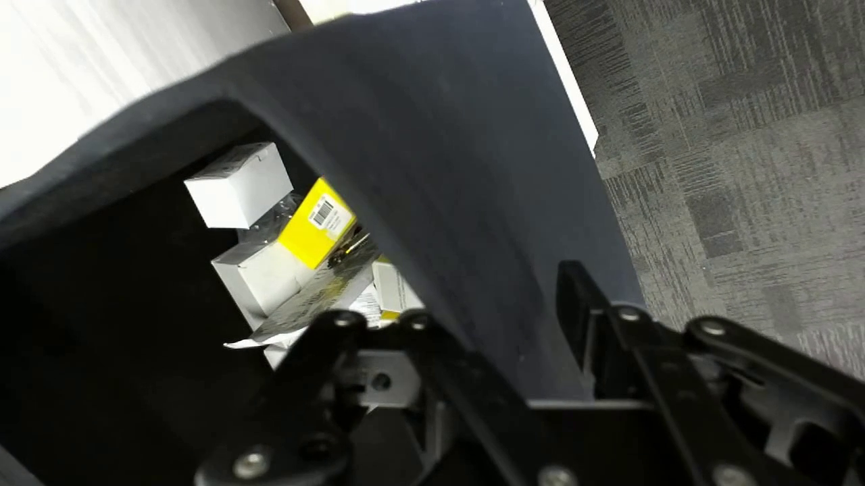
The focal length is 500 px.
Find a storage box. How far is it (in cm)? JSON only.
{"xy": [241, 184], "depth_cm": 45.7}
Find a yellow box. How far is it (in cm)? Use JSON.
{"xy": [319, 225], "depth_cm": 45.2}
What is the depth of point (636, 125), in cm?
125.3
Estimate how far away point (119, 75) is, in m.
0.550
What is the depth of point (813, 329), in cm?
135.1
